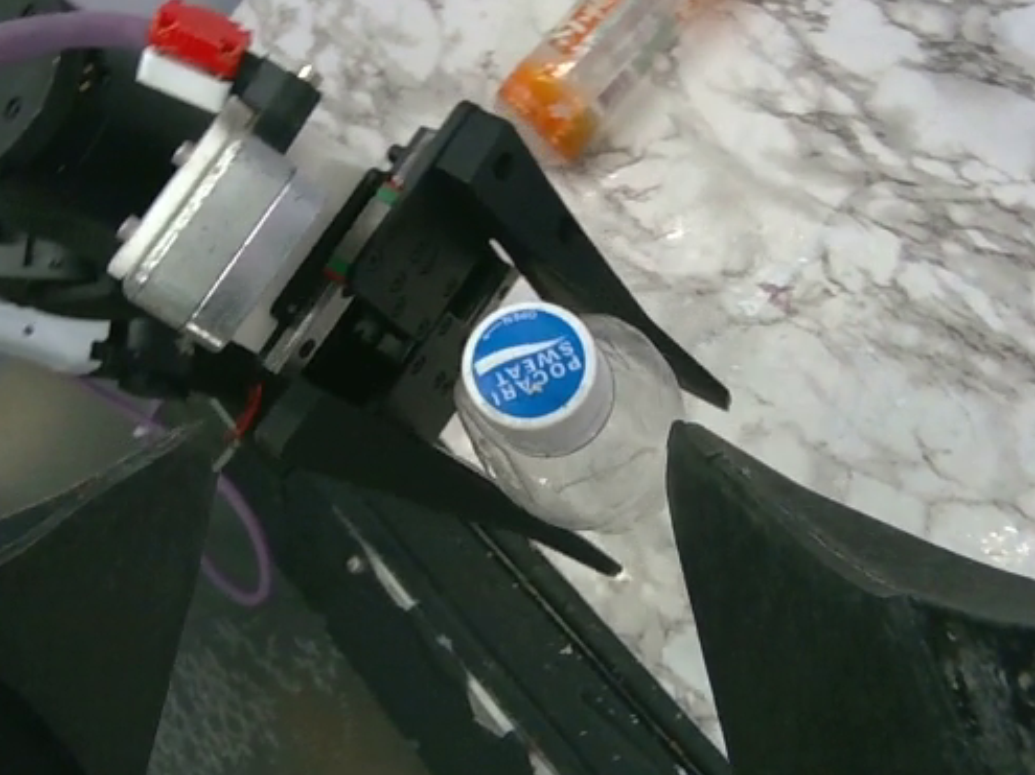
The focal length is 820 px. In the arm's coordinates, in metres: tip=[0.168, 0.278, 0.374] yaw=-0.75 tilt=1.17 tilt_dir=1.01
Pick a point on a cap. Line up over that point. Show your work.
Cap: pixel (538, 381)
Where the gripper would land: (726, 516)
Error right in the image ≈ 0.010 m, ignoring height (the point only appears left of the landing spot because of the viewpoint)
Error up in the image ≈ 0.015 m
Image right, in the arm's axes = (cos(yaw), sin(yaw)) = (cos(-0.75), sin(-0.75)) = (0.732, -0.682)
Image up, in the arm's axes = (-sin(yaw), cos(yaw)) = (0.682, 0.732)
Move = error right · image right + error up · image up = 0.010 · (0.732, -0.682) + 0.015 · (0.682, 0.732) = (0.018, 0.004) m
Target = tip + move = (0.168, 0.278) + (0.018, 0.004) = (0.186, 0.282) m
Distance to move = √(0.018² + 0.004²) = 0.018 m
Lined up already (within 0.02 m)? 0.018 < 0.02, so yes
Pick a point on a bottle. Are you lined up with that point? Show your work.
Bottle: pixel (561, 95)
Where the gripper would land: (726, 516)
Error right in the image ≈ -0.067 m
Error up in the image ≈ 0.252 m
Image right, in the arm's axes = (cos(yaw), sin(yaw)) = (cos(-0.75), sin(-0.75)) = (0.732, -0.682)
Image up, in the arm's axes = (-sin(yaw), cos(yaw)) = (0.682, 0.732)
Move = error right · image right + error up · image up = -0.067 · (0.732, -0.682) + 0.252 · (0.682, 0.732) = (0.123, 0.230) m
Target = tip + move = (0.168, 0.278) + (0.123, 0.230) = (0.291, 0.508) m
Distance to move = √(0.123² + 0.230²) = 0.261 m
Lined up (within 0.02 m)? 0.261 ≥ 0.02, so no
